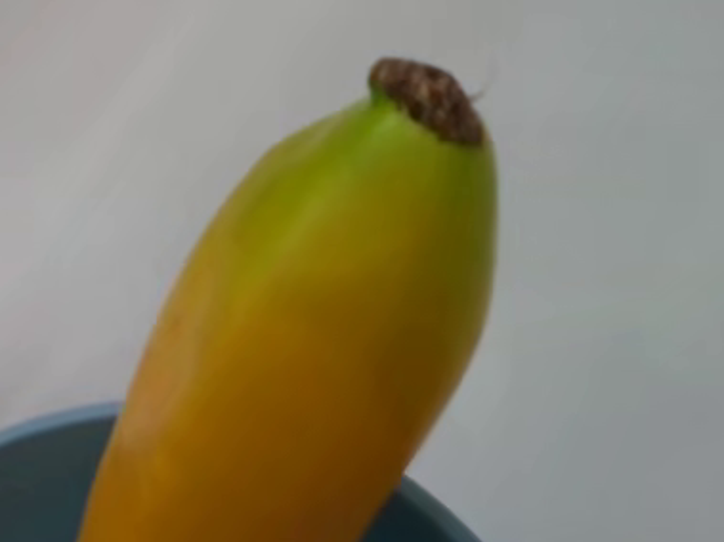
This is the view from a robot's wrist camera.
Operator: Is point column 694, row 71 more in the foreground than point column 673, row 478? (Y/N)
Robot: N
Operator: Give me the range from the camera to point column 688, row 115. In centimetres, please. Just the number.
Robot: 34.0
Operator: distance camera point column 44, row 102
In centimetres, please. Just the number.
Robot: 40.9
